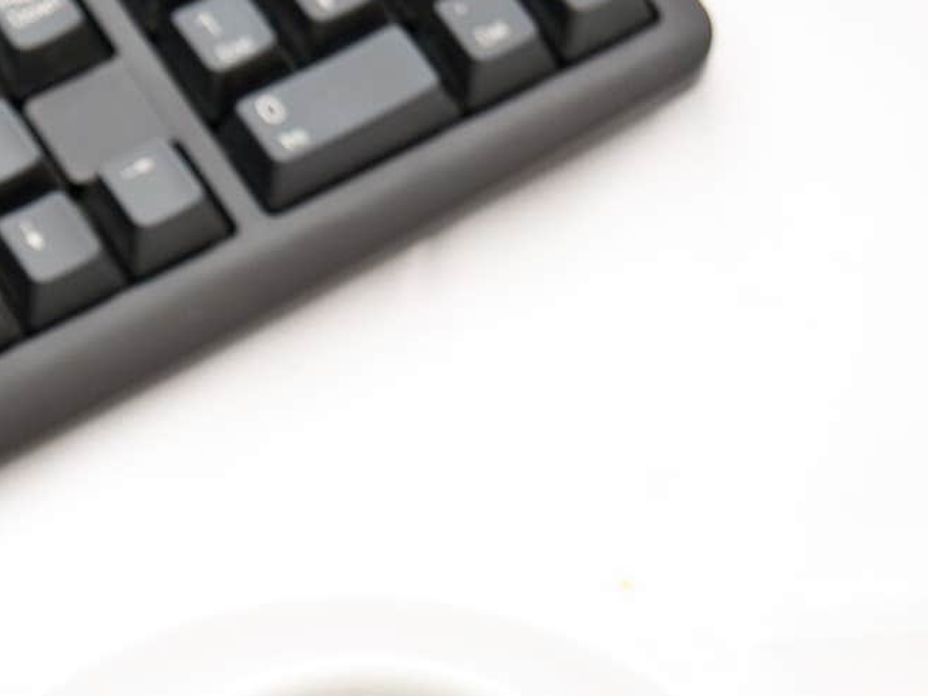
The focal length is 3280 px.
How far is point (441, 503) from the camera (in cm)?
53.6
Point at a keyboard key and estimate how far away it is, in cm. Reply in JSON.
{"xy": [338, 118], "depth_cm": 52.6}
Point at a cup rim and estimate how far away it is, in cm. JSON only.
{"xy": [394, 688], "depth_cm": 46.7}
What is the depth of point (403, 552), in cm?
53.3
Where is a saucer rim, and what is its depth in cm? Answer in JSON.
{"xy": [343, 611], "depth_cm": 50.4}
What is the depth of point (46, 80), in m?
0.523
